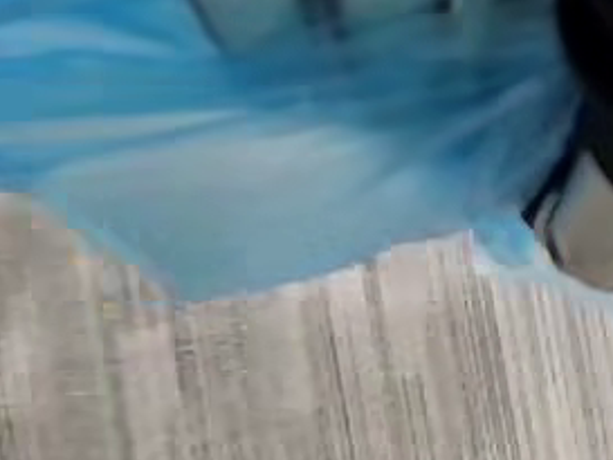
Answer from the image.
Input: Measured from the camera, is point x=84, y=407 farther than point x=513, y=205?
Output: Yes.
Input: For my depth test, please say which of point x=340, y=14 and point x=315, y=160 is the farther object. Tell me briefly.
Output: point x=315, y=160
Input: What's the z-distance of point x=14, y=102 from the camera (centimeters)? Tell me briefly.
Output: 11.4cm.
